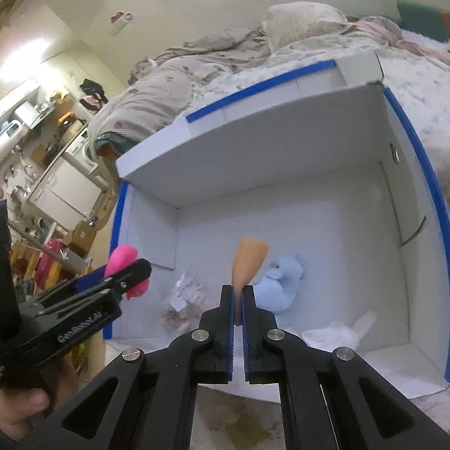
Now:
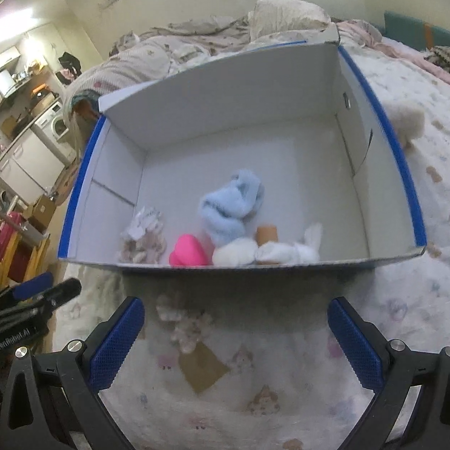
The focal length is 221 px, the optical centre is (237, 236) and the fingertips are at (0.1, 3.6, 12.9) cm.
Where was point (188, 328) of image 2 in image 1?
[234, 405]
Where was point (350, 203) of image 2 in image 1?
[396, 278]
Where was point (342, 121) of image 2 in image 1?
[389, 174]
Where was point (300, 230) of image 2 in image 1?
[345, 310]
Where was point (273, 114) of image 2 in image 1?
[313, 168]
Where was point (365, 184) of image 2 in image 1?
[413, 267]
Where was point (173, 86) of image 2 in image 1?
[200, 145]
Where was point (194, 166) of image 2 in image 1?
[231, 231]
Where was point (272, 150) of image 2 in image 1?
[315, 212]
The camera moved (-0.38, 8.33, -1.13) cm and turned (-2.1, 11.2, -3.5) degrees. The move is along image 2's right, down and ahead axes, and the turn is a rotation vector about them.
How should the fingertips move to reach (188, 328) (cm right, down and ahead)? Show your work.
Match in image 1: (234, 405)
Lens distortion: too large to triangulate
Depth ≈ 20.1 cm
Right of the camera ≈ -4.8 cm
Down from the camera ≈ 9.1 cm
From the fingertips = (right, down, depth) - fingertips = (-4.8, 9.1, 20.1) - (0.1, 3.6, 12.9) = (-4.9, 5.5, 7.2) cm
Would closing now pinch that exact spot? no
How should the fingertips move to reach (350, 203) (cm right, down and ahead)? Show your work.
Match in image 1: (396, 278)
Lens distortion: too large to triangulate
Depth ≈ 22.8 cm
Right of the camera ≈ 12.8 cm
Down from the camera ≈ -3.8 cm
From the fingertips = (right, down, depth) - fingertips = (12.8, -3.8, 22.8) - (0.1, 3.6, 12.9) = (12.7, -7.4, 9.9) cm
Would closing now pinch that exact spot? no
